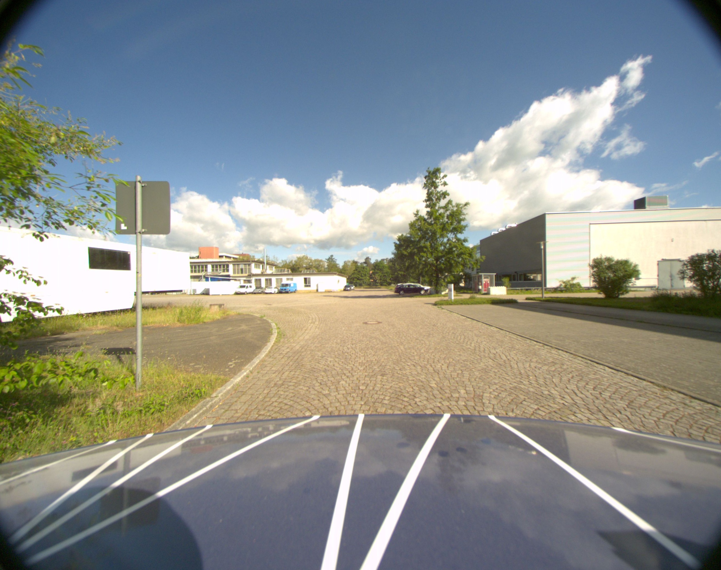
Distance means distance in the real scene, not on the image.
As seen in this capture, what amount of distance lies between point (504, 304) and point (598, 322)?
23.8ft

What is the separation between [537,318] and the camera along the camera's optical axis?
1025 cm

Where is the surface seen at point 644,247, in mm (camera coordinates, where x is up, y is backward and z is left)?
(4289, -26948, -30030)

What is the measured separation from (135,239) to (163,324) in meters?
8.73

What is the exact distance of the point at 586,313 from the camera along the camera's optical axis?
1077cm

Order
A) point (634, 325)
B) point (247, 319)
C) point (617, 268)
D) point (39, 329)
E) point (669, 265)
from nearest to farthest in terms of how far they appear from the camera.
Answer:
point (39, 329) < point (634, 325) < point (247, 319) < point (617, 268) < point (669, 265)

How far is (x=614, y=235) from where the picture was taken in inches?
1066

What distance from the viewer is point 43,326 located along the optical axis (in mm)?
2766

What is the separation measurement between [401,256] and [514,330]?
19.2 metres

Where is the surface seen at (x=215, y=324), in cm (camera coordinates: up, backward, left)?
(-159, -1108, 642)

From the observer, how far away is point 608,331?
7461mm

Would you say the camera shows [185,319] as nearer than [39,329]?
No

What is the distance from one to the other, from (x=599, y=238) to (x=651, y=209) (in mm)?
5799

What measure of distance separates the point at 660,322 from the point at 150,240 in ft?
44.2

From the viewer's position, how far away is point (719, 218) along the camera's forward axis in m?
26.4

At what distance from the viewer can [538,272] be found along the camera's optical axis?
29.3 meters

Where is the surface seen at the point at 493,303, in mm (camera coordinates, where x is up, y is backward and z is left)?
(-1017, -16181, -8378)

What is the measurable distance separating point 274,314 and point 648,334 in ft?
50.9

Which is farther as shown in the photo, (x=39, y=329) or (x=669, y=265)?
(x=669, y=265)

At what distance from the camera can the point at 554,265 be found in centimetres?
2730

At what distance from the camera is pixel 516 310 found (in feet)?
42.4

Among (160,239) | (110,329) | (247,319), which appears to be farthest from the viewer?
(247,319)

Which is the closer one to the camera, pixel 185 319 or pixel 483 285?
pixel 185 319
